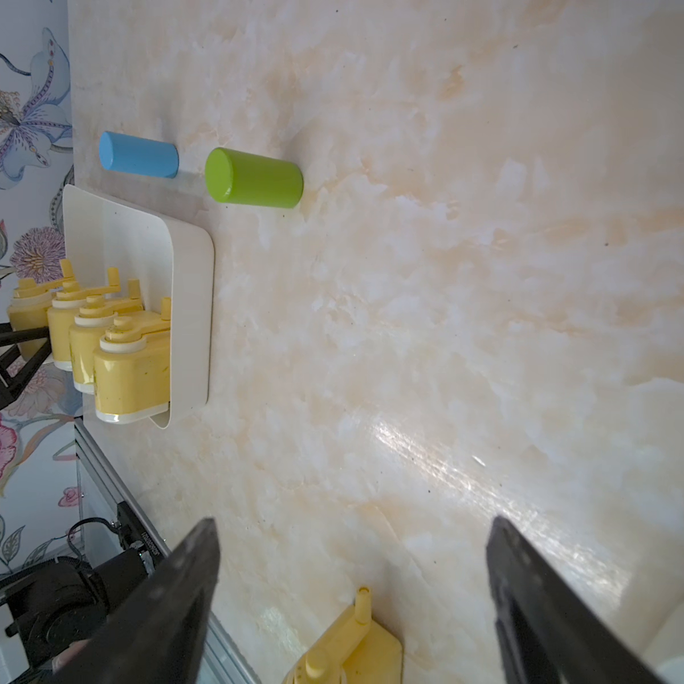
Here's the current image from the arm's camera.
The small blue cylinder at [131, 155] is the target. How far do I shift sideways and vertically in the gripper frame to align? The alignment correction needed for the small blue cylinder at [131, 155] in the tool frame is 192 millimeters to the left and 66 millimeters up.
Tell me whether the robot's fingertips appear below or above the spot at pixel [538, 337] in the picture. In the picture, the robot's fingertips are below the spot at pixel [538, 337].
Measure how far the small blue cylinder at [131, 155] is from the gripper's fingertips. Close to 354 millimeters.
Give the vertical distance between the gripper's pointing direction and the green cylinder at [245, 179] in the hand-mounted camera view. That's 60 millimeters up, gripper frame.
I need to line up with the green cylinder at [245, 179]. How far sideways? I'd say 66 millimeters to the left.
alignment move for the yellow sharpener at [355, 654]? Correction is 1 millimeter to the right and 195 millimeters down.
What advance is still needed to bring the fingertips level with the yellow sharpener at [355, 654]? The yellow sharpener at [355, 654]: 70 millimeters.
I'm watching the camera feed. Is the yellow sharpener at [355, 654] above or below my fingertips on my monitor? The yellow sharpener at [355, 654] appears below the fingertips in the photo.
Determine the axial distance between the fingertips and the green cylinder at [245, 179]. I'd say 178 millimeters.
